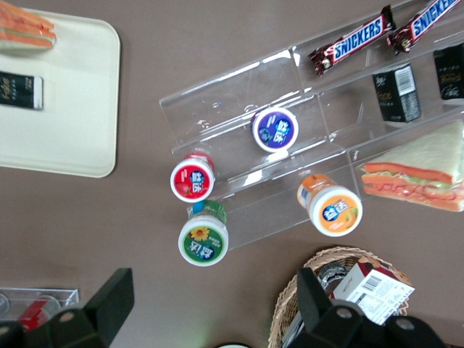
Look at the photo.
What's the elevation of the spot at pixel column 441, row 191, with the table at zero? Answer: 24.3 cm.
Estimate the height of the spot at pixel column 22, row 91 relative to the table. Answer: 2.9 cm.
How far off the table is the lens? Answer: 51.2 cm.
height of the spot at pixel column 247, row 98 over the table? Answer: 0.0 cm.
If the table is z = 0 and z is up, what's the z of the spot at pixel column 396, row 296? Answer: 12.4 cm.
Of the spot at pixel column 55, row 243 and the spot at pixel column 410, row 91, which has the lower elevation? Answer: The spot at pixel column 55, row 243.
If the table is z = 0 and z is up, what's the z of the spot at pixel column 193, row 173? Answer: 17.0 cm.
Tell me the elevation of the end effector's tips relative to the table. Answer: 37.3 cm.
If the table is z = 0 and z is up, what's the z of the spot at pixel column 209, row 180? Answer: 16.9 cm.
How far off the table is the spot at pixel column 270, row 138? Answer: 16.9 cm.
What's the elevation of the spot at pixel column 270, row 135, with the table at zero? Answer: 16.9 cm.
